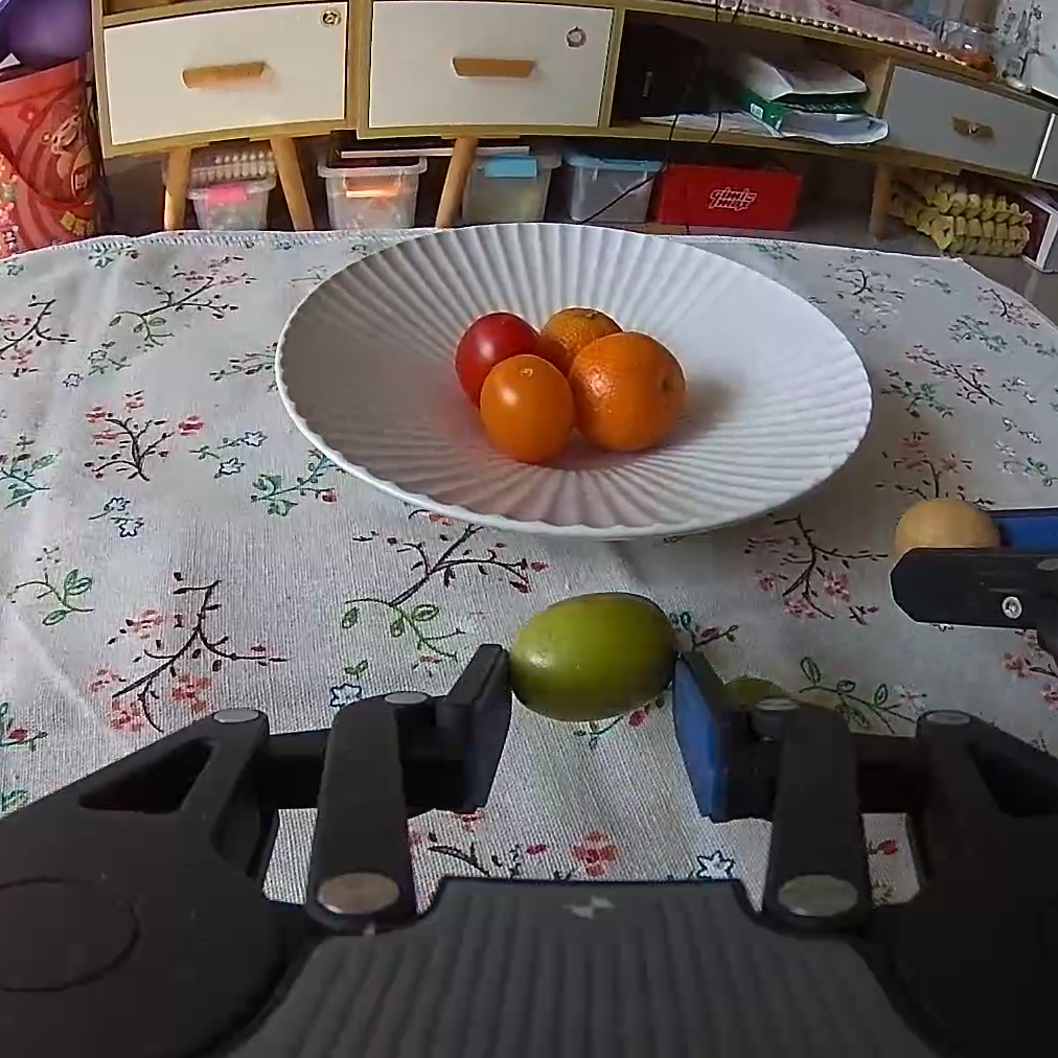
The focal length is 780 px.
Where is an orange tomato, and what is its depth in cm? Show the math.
Pixel: (523, 398)
Opposite edges: (527, 355), (527, 462)
Size in the image = 462 − 355 = 107 px
Real size ≈ 3.5 cm
Depth = focal length × real size ÷ size in the image = 780 × 3.5 ÷ 107 = 25.5 cm
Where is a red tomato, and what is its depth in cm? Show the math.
Pixel: (495, 337)
Opposite edges: (458, 379), (524, 321)
Size in the image = √((524 − 458)² + (379 − 321)²) = 88 px
Real size ≈ 3.1 cm
Depth = focal length × real size ÷ size in the image = 780 × 3.1 ÷ 88 = 27.5 cm
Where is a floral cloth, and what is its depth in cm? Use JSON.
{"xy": [65, 530], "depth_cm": 21.3}
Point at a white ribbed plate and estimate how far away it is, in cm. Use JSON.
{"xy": [779, 389], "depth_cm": 28.3}
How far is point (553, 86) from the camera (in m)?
1.058
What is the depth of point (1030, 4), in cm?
127.9
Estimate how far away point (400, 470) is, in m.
0.211
